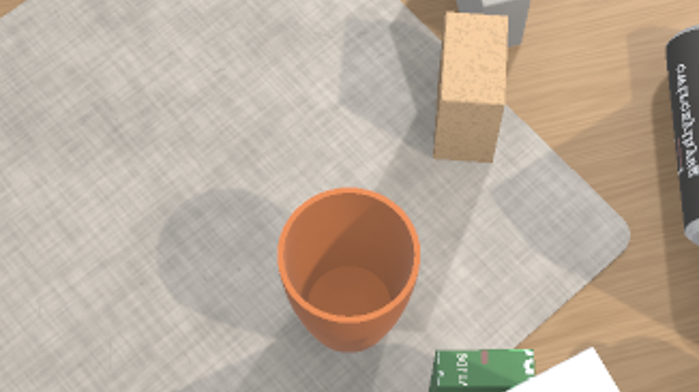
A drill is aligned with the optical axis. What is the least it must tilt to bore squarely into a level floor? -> 23 deg.
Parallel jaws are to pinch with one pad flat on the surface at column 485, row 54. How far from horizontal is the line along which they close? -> 90 deg.
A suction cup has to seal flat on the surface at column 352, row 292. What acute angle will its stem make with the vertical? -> 0 deg.
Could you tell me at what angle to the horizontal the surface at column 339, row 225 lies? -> 83 deg.
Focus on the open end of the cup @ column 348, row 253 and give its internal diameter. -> 7.1 cm.
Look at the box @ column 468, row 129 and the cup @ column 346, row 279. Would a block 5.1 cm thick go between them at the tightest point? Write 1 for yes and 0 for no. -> 1
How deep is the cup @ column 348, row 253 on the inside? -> 8.9 cm.
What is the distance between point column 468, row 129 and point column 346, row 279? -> 11.7 cm.
